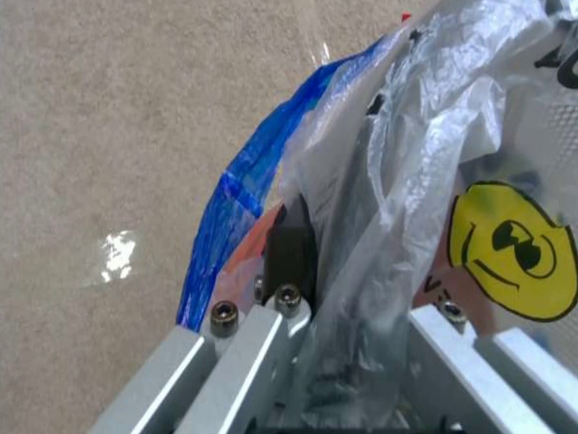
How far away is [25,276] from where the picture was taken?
0.34 meters

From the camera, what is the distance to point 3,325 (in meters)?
0.32

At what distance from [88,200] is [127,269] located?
0.08 metres

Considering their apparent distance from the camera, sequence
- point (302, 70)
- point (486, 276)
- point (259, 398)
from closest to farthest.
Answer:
point (259, 398)
point (486, 276)
point (302, 70)

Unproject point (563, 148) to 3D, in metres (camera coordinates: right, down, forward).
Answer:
(0.118, -0.022, 0.137)

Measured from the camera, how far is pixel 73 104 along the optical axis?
0.39 meters

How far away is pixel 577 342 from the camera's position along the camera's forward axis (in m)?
0.17

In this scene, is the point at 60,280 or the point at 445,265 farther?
the point at 60,280

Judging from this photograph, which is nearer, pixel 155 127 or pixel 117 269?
pixel 117 269

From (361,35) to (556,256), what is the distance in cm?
46.3

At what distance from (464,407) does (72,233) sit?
1.339 feet

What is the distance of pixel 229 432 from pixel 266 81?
45.3 centimetres

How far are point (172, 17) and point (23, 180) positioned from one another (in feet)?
0.82

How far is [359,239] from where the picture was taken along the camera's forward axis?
0.10 meters

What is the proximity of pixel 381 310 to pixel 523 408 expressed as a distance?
3.7 cm

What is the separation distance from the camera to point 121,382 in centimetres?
34.0

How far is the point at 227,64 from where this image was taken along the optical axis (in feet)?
1.52

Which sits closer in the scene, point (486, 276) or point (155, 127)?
point (486, 276)

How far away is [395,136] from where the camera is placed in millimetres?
100

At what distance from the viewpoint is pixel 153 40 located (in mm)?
442

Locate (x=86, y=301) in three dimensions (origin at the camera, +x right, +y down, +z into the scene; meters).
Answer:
(-0.224, 0.070, 0.348)

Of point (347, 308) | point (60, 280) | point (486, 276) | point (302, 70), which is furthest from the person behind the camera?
point (302, 70)

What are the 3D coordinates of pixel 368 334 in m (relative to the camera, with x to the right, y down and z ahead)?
(0.024, 0.026, 0.094)
